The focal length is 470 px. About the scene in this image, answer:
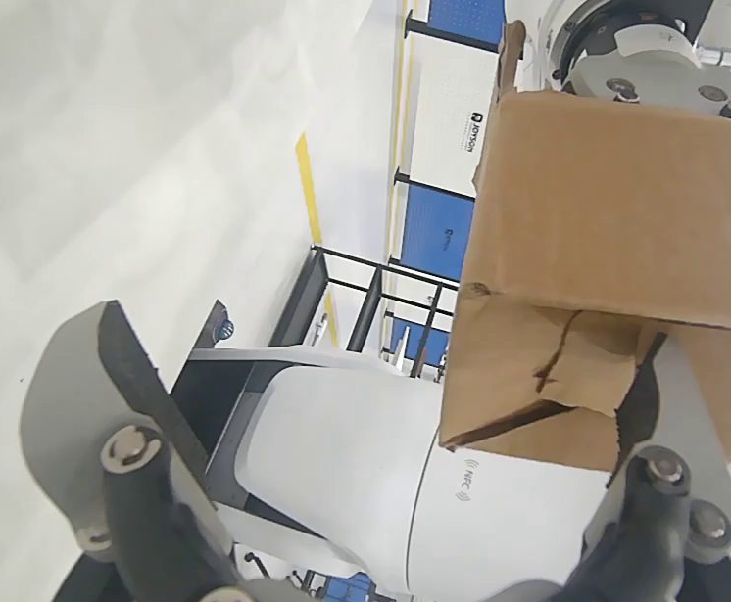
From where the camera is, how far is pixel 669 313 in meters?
0.088

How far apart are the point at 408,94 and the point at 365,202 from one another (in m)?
0.983

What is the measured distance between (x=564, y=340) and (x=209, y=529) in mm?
84

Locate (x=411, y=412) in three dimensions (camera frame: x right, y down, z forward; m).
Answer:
(0.046, 0.113, 0.471)

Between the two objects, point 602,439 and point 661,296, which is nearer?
point 661,296

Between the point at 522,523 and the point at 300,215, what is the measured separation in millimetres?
2092

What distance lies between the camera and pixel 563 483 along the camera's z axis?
399mm

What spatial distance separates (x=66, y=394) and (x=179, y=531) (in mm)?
34

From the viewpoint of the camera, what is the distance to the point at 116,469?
7.4cm

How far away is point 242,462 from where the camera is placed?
48.7 cm

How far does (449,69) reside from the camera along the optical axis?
340.9 centimetres

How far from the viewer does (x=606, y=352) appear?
0.110 metres

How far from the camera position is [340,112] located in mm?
2469

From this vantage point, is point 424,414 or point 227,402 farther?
point 227,402

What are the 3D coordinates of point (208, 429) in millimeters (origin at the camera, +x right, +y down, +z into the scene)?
(-218, 179, 664)

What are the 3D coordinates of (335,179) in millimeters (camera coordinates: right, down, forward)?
(-168, -690, 2709)

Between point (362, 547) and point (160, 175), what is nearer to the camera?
point (160, 175)

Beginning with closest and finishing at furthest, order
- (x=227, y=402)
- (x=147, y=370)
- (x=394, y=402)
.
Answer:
(x=147, y=370) → (x=394, y=402) → (x=227, y=402)

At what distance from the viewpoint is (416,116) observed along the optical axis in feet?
12.710

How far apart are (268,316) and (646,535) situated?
2.319 meters

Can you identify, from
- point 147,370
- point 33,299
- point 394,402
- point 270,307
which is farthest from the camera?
point 270,307

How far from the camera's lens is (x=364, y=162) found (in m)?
3.174

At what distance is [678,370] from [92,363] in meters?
0.119
